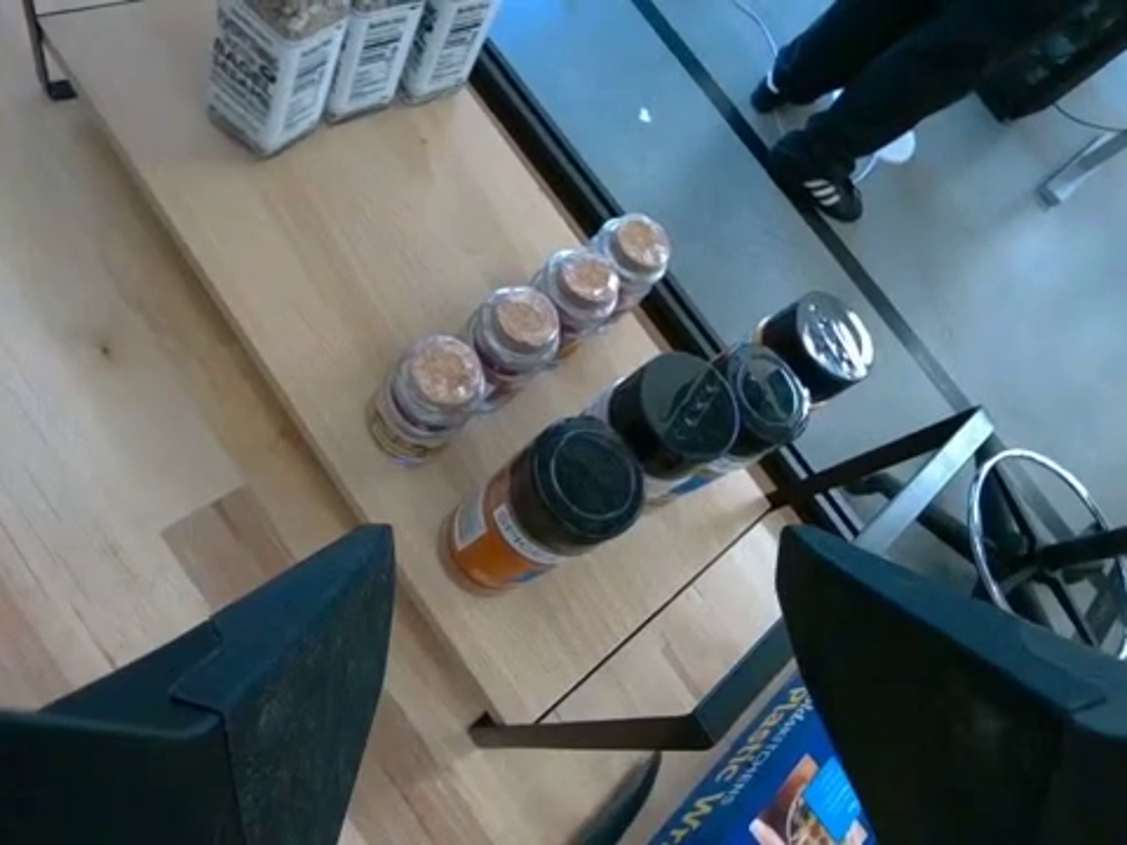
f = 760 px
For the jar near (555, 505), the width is 4cm.
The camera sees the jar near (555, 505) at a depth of 25cm.
